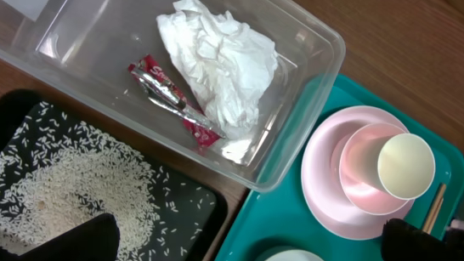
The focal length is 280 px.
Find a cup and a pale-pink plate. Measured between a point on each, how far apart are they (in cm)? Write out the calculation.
Cup: pixel (391, 163), depth: about 32.6 cm
Pale-pink plate: pixel (351, 224), depth: about 39.4 cm
Difference across the image: about 9.7 cm
Depth difference = 39.4 - 32.6 = 6.8 cm
Distance = sqrt(difference across the image^2 + depth difference^2) = sqrt(9.7^2 + 6.8^2) = 11.8 cm
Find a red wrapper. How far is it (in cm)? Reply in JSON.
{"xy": [206, 136], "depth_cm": 34.3}
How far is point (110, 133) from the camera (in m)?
0.337
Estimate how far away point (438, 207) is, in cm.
43.0
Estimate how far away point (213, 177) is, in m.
0.364
